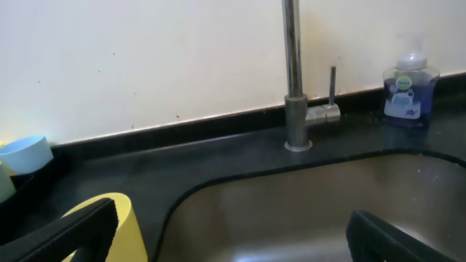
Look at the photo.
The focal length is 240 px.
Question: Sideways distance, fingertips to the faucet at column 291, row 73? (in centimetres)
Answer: 8.9 centimetres right.

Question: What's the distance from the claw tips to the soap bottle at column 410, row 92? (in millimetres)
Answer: 435 millimetres.

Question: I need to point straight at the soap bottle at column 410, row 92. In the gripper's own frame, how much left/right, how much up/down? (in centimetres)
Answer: 29.4 centimetres right, then 5.4 centimetres down.

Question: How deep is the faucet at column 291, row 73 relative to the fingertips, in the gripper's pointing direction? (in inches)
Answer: 12.1 inches.

